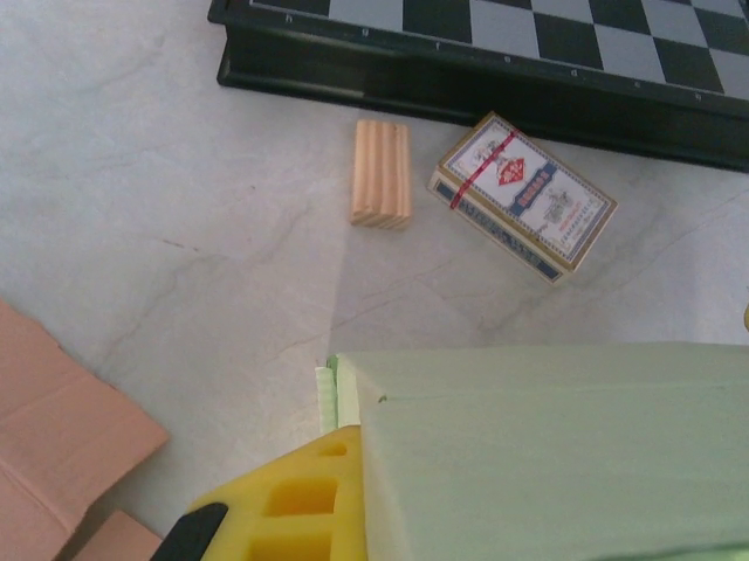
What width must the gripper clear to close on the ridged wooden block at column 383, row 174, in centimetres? ~3.0 cm
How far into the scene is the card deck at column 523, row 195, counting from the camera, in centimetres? ~24.1 cm
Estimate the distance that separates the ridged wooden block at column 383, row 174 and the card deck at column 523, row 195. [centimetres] ~7.5 cm
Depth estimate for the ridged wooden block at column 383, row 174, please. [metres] ~0.237 m
